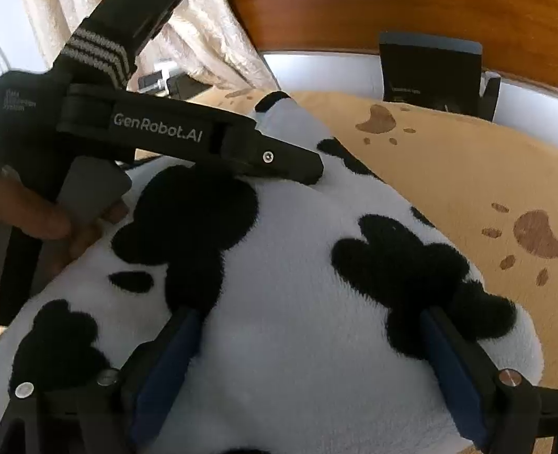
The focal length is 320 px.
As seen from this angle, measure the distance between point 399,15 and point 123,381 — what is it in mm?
336

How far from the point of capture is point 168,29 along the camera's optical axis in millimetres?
385

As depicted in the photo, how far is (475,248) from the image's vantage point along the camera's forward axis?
175 millimetres

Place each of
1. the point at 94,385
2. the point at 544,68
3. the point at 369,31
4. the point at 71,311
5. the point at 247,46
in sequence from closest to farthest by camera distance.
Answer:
the point at 94,385 < the point at 71,311 < the point at 544,68 < the point at 369,31 < the point at 247,46

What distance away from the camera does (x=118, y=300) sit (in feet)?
0.390

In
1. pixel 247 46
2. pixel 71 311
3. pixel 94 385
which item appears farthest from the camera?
pixel 247 46

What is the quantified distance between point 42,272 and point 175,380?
0.350ft

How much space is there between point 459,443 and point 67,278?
0.174 metres

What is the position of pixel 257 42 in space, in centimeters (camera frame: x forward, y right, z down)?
(38.5, -3.4, -25.0)

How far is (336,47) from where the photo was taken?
1.051ft

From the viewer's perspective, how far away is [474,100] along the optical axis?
241 mm

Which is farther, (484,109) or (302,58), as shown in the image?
(302,58)

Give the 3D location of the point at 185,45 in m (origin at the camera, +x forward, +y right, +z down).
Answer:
(0.397, -0.140, -0.257)

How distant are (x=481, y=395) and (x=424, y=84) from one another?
284 mm

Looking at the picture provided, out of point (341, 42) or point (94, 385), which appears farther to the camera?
point (341, 42)

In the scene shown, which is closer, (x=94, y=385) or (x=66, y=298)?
(x=94, y=385)

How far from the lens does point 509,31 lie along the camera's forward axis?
183 millimetres

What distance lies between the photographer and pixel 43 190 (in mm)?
121

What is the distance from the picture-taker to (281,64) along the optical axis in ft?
1.281

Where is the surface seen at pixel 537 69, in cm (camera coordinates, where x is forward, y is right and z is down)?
(18.7, 22.2, -13.8)

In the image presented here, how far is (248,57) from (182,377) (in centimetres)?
41.0

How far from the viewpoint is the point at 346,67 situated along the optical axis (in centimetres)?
33.2

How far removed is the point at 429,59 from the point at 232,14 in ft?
0.875
